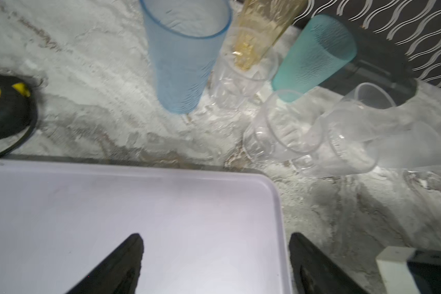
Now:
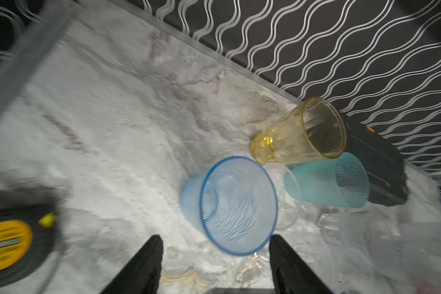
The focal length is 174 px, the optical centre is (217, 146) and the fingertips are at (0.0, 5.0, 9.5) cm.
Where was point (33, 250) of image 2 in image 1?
[4, 103]
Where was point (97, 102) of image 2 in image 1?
[69, 12]
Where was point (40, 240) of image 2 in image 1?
[11, 96]
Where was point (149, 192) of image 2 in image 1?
[125, 86]
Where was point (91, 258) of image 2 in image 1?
[69, 135]
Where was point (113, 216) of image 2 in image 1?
[90, 103]
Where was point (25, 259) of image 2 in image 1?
out of view
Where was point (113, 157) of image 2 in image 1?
[87, 55]
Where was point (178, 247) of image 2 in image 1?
[157, 134]
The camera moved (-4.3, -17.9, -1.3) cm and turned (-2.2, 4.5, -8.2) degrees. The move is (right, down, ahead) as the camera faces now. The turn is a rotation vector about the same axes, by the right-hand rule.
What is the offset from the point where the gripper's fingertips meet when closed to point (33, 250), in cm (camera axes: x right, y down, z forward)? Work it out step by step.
Same point in image 1: (4, 103)
Lens distortion: small
Without the rotation = (4, 103) rotated by (2.2, -4.5, 8.2) degrees = (-27, 56)
Parallax in y = 56 - 250 = -194 px
Pixels from centre = 56 - 146 = -90 px
Depth = (focal length · move down - pixels from centre · move ahead) / parallax = (174 · (-17.9) - (-90) · (-1.3)) / (-194) = (-3114.6 - 117) / (-194) = -3231.6 / (-194) = 16.7 cm
Right of the camera ≈ -17.7 cm
Down from the camera ≈ 9.5 cm
From the fingertips = (right, down, depth) - fingertips = (-17.7, 9.5, 16.7) - (0.0, 5.0, 9.5) = (-17.7, 4.5, 7.2) cm
Would the fingertips close on that exact spot? no
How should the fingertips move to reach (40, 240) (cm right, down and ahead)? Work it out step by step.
Same point in image 1: (11, 96)
Lens distortion: small
Without the rotation = (11, 96) rotated by (2.2, -4.5, 8.2) degrees = (-18, 49)
Parallax in y = 49 - 240 = -191 px
Pixels from centre = 49 - 146 = -97 px
Depth = (focal length · move down - pixels from centre · move ahead) / parallax = (174 · (-17.9) - (-97) · (-1.3)) / (-191) = (-3114.6 - 126.1) / (-191) = -3240.7 / (-191) = 17.0 cm
Right of the camera ≈ -17.3 cm
Down from the camera ≈ 8.7 cm
From the fingertips = (right, down, depth) - fingertips = (-17.3, 8.7, 17.0) - (0.0, 5.0, 9.5) = (-17.3, 3.7, 7.5) cm
Would the fingertips close on that exact spot? no
